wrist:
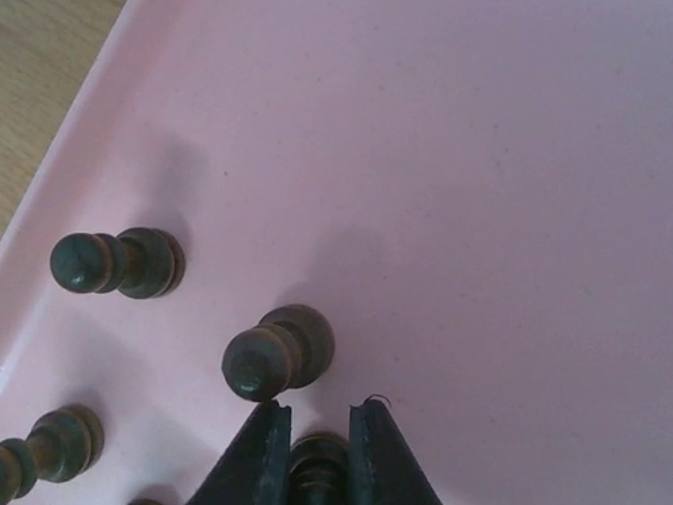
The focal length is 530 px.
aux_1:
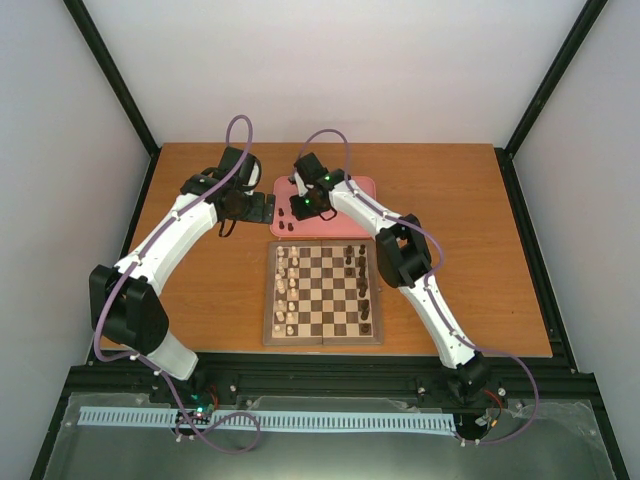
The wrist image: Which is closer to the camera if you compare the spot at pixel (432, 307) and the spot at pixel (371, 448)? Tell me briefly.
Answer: Should be the spot at pixel (371, 448).
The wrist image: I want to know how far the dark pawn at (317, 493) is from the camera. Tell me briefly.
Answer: The camera is 85 mm from the dark pawn at (317, 493).
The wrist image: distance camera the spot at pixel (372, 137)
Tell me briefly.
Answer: Roughly 105 mm.
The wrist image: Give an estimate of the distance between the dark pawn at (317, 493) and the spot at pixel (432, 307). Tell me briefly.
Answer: That's roughly 39 mm.
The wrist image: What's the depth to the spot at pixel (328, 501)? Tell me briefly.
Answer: Maybe 85 mm.
